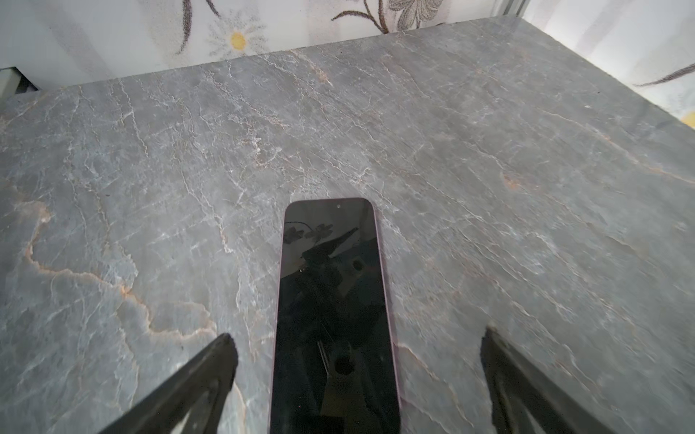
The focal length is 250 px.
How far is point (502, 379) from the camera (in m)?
0.08
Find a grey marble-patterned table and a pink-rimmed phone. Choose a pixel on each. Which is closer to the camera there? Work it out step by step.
Grey marble-patterned table: at (150, 150), depth: about 22.8 cm
Pink-rimmed phone: at (334, 319), depth: about 16.0 cm
Comparison: 16.0 < 22.8
Answer: pink-rimmed phone
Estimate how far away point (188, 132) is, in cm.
24.3
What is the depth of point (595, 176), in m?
0.24
